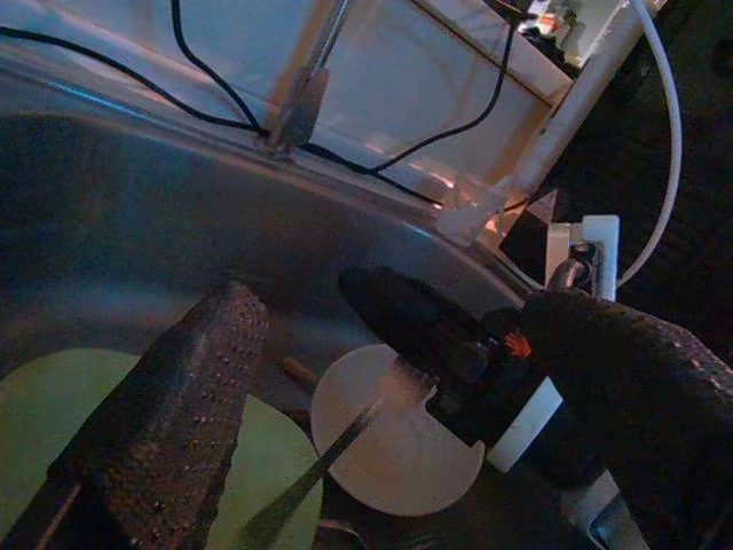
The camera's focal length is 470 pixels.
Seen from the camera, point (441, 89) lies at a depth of 568 mm.
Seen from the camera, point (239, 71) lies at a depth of 452 mm.
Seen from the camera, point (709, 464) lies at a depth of 60 mm.
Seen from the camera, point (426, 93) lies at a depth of 561 mm.
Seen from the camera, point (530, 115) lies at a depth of 640 mm.
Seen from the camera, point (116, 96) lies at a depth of 378 mm.
